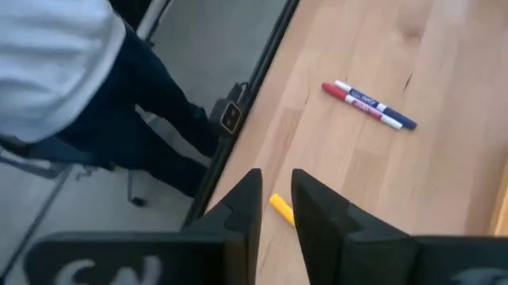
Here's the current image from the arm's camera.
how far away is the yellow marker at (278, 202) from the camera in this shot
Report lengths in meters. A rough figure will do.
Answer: 0.36 metres
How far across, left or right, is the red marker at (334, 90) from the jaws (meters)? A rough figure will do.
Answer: right by 0.12 metres
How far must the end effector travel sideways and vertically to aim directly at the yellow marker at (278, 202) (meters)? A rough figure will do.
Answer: right by 0.02 metres, down by 0.15 metres
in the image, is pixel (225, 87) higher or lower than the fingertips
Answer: higher
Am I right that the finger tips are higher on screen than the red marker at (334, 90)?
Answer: no
